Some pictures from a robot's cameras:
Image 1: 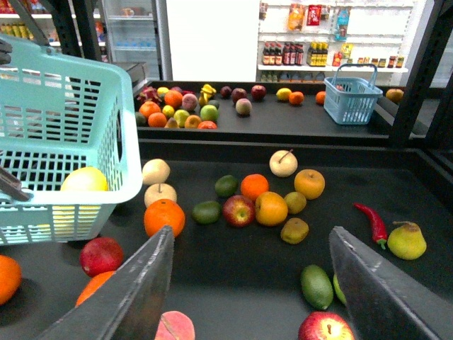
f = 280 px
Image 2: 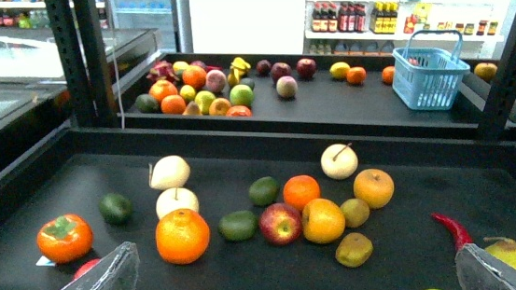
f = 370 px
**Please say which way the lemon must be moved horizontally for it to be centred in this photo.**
left

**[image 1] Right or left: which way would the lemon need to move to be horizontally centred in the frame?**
right

